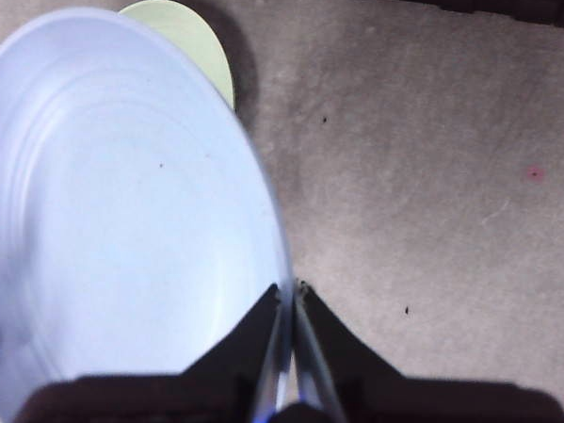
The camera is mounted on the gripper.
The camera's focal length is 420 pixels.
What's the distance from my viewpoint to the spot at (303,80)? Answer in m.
It's roughly 0.360 meters from the lens.
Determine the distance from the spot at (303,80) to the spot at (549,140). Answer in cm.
Looks like 19.0 centimeters.
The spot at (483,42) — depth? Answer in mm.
297 millimeters, roughly.
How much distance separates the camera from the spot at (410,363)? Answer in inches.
Maybe 13.0 inches.
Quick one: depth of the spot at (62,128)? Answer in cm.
About 19.2 centimeters from the camera.
